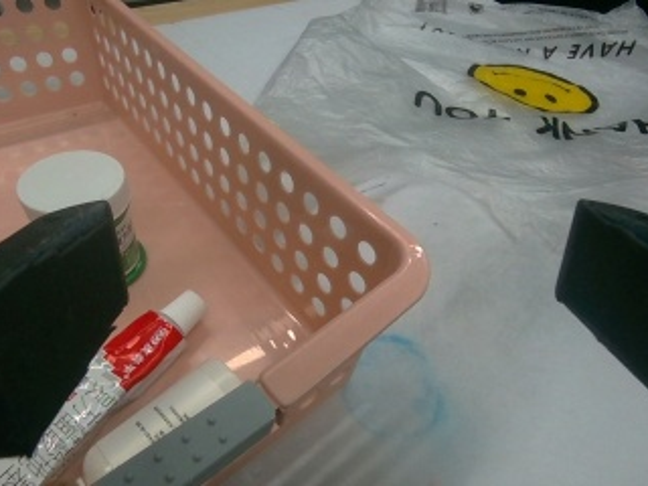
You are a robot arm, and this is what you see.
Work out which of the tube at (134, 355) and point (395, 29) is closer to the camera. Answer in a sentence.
Between the tube at (134, 355) and point (395, 29), the lens is nearest to the tube at (134, 355).

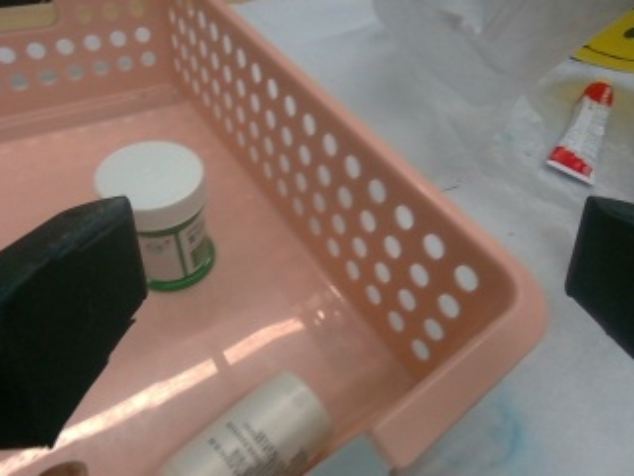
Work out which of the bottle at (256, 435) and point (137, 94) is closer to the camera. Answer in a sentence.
Between the bottle at (256, 435) and point (137, 94), the lens is nearest to the bottle at (256, 435).

